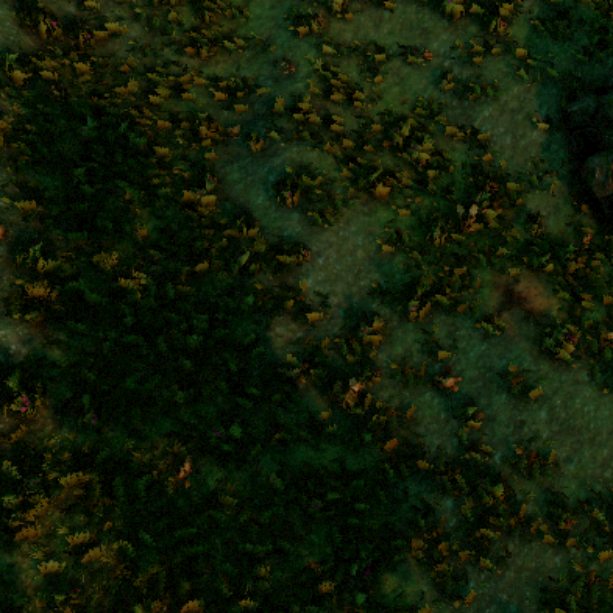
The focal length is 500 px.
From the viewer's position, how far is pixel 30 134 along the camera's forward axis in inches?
346

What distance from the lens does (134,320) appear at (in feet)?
26.1

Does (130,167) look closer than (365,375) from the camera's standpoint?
No

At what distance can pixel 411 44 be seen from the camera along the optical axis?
11.2 metres

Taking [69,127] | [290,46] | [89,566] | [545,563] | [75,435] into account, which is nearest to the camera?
[89,566]

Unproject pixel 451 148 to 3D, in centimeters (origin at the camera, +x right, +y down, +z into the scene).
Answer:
(318, -335, 1070)

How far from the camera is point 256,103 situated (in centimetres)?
1064

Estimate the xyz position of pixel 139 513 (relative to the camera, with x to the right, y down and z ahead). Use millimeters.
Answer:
(-2259, 2890, 7004)

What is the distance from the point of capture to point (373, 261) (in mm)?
9660

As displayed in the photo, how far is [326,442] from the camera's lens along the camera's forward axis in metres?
8.23

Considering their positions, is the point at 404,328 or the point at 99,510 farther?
the point at 404,328

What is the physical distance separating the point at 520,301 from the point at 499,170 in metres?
3.17

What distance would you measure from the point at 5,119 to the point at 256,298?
190 inches

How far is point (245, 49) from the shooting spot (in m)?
11.1

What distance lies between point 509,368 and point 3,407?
778cm

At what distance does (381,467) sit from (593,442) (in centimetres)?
383

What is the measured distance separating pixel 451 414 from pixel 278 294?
12.4 ft

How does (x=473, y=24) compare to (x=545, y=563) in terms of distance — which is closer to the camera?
(x=545, y=563)

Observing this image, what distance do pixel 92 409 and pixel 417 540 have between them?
541 centimetres

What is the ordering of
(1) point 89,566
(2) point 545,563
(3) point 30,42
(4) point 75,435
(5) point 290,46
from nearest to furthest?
(1) point 89,566, (4) point 75,435, (2) point 545,563, (3) point 30,42, (5) point 290,46

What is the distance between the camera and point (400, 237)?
9.81 metres

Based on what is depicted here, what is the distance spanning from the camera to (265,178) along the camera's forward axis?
32.5 ft

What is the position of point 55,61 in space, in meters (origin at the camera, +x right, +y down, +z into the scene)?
(-4.46, -4.39, 9.93)
